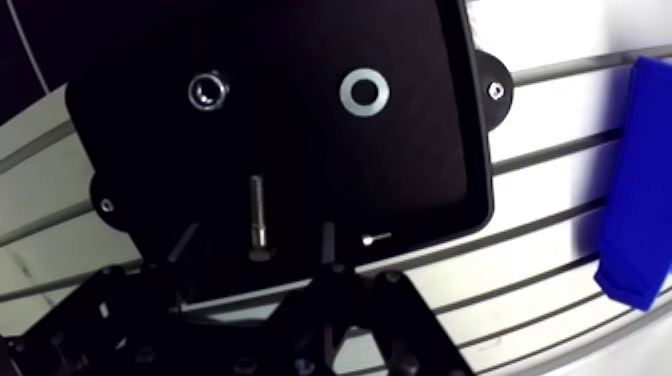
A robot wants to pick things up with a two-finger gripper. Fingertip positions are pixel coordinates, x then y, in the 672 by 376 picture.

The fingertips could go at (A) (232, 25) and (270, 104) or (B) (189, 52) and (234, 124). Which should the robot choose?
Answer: B

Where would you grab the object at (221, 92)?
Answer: [[188, 54], [235, 123]]

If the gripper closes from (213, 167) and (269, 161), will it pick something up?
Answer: No

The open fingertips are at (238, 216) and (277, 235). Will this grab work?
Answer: No

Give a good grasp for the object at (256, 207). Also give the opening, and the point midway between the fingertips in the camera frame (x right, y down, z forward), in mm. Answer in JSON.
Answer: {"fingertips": [[236, 227], [279, 224]], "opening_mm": 24, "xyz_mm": [-40, 15, 205]}

